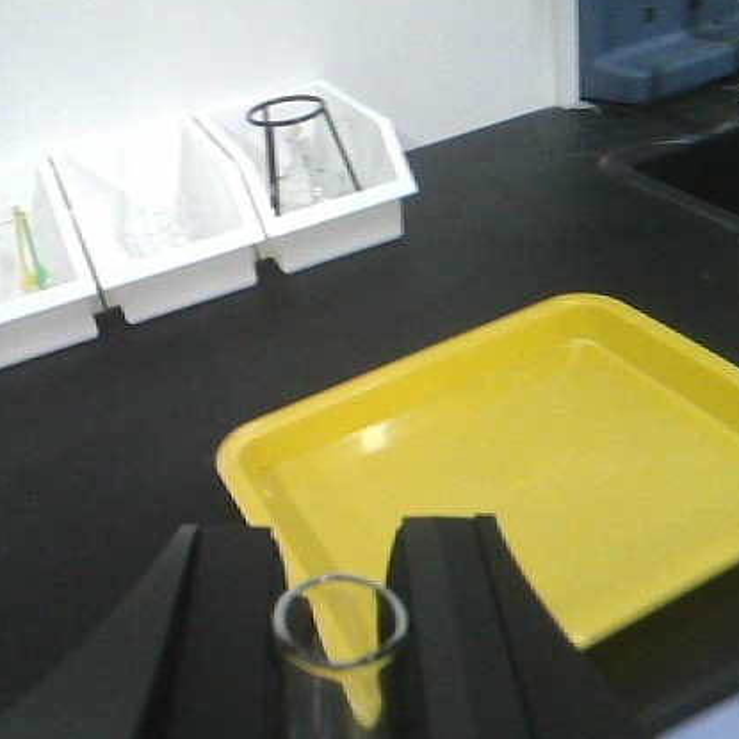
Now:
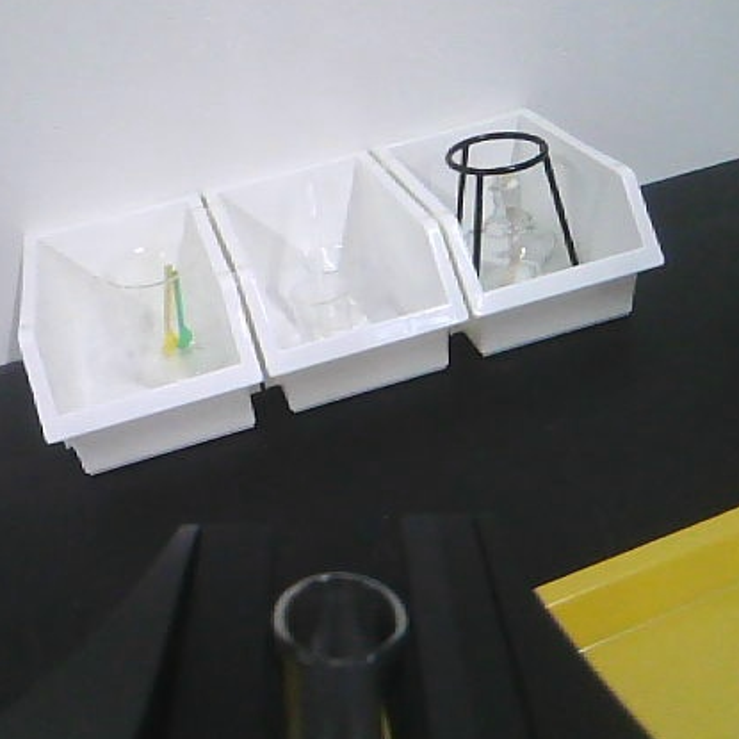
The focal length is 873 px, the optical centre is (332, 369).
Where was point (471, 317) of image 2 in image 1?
[266, 238]
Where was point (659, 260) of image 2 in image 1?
[413, 189]
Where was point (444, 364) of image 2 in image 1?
[253, 280]
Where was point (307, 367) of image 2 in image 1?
[134, 281]
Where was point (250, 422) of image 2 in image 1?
[93, 334]
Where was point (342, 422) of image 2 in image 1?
[169, 328]
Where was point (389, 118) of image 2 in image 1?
[208, 89]
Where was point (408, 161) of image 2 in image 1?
[225, 124]
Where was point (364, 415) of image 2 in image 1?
[186, 322]
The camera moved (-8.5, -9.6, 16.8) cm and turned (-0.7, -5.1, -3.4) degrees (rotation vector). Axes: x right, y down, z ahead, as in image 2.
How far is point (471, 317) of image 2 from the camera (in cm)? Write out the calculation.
In image 1: (266, 238)
Lens distortion: small
Corrected for the turn = (266, 238) rotated by (0.7, 5.1, 3.4) degrees = (352, 226)
Shift in x = 352 - 471 = -119 px
Pixels from centre = 352 - 332 = 20 px
Depth = (focal length · move right - pixels from centre · move ahead) / shift = (873 · (-8.5) - 20 · 16.8) / (-119) = (-7420.5 - 336) / (-119) = -7756.5 / (-119) = 65.2 cm
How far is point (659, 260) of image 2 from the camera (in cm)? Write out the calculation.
In image 1: (413, 189)
Lens distortion: small
Corrected for the turn = (413, 189) rotated by (0.7, 5.1, 3.4) degrees = (504, 183)
Shift in x = 504 - 659 = -155 px
Pixels from centre = 504 - 332 = 172 px
Depth = (focal length · move right - pixels from centre · move ahead) / shift = (873 · (-8.5) - 172 · 16.8) / (-155) = (-7420.5 - 2889.6) / (-155) = -10310.1 / (-155) = 66.5 cm
